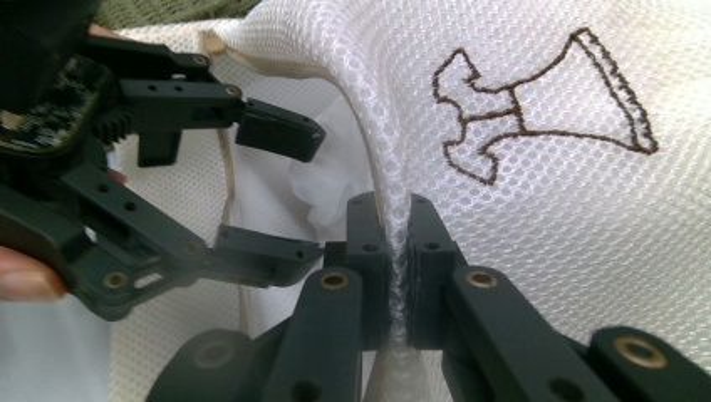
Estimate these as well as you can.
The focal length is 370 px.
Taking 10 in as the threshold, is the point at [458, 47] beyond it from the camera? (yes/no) no
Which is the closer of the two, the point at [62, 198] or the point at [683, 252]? the point at [62, 198]
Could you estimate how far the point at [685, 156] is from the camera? around 6.1 in
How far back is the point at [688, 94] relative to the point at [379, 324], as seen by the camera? around 3.2 in
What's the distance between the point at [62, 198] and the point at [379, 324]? around 3.9 in
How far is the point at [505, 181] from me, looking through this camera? around 5.7 in
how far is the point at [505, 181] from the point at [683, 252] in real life around 3.5 in
